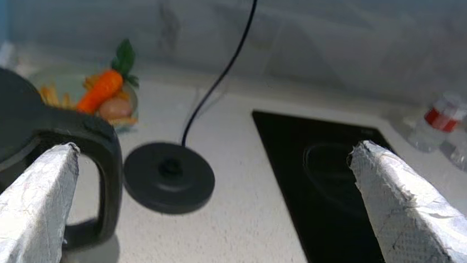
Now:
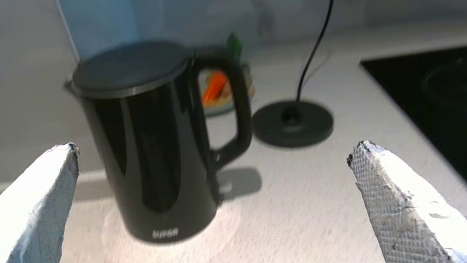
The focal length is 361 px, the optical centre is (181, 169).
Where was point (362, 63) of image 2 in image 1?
[253, 114]
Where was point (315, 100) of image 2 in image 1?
[198, 151]
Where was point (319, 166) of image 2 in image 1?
[188, 246]
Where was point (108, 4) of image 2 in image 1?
out of view
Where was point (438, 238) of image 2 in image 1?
on the gripper
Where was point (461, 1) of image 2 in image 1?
[347, 79]
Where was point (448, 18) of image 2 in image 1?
[334, 91]
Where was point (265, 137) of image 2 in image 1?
[135, 193]
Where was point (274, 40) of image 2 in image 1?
[172, 59]
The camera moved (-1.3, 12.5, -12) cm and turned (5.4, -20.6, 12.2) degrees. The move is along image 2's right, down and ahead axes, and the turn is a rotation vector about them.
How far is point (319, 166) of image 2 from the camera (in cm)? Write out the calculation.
Same point in image 1: (188, 246)
Lens distortion: small
Without the rotation = (188, 246) rotated by (-5.4, 20.6, -12.2) degrees = (349, 272)
Disparity in y = 272 - 166 = 106 px
Pixels from centre = 272 - 169 = 103 px
Depth = (focal length * move down - pixels from centre * move ahead) / disparity = (361 * 12.5 - 103 * (-12)) / 106 = (4512.5 - (-1236)) / 106 = 5748.5 / 106 = 54.2 cm
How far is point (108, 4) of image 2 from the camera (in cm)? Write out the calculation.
Same point in image 1: out of view, so can't triangulate
Estimated depth: about 62.1 cm
